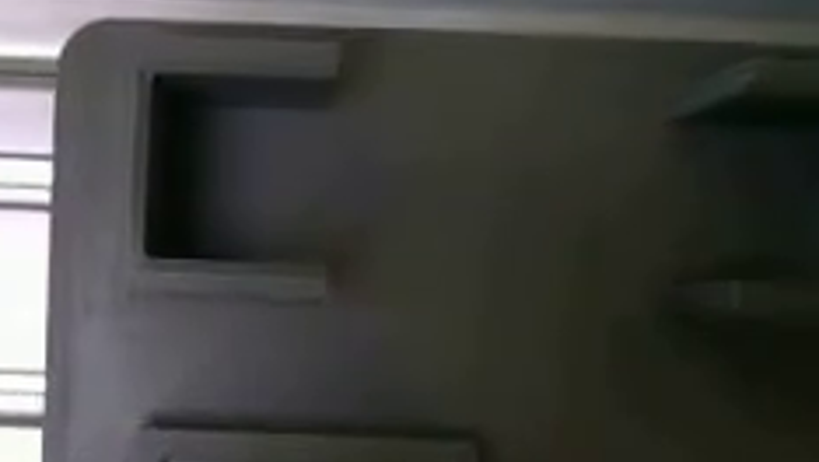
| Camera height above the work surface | 25.2 centimeters |
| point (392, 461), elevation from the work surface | 1.8 centimeters |
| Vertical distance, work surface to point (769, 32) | 0.0 centimeters |
